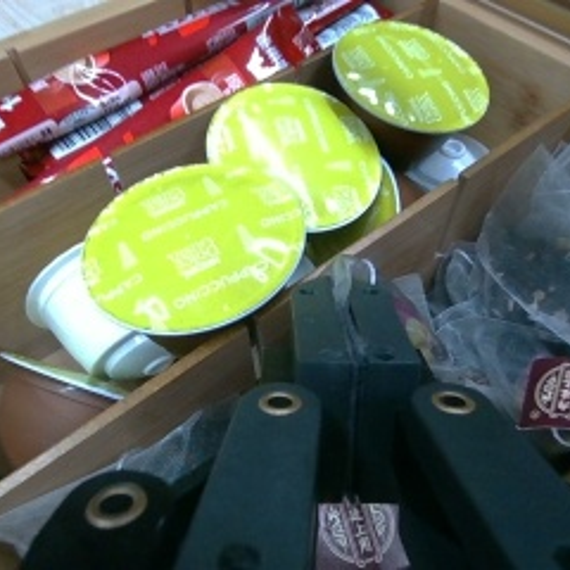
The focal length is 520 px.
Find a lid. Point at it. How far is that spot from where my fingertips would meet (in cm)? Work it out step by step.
Where the fingertips would meet: at (329, 314), depth ~ 11.2 cm
Lid: at (193, 245), depth ~ 11.7 cm
Forward = object depth - fingertip depth = 11.7 - 11.2 = 0.5 cm
Right of the fingertips ~ -3.0 cm
Down from the fingertips ~ -1.5 cm
Total distance = sqrt(forward**2 + right**2 + down**2) = sqrt(0.5**2 + (-3.0)**2 + (-1.5)**2) = 3.4 cm
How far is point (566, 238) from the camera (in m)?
0.128
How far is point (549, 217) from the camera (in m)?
0.128
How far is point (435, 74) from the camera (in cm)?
16.7
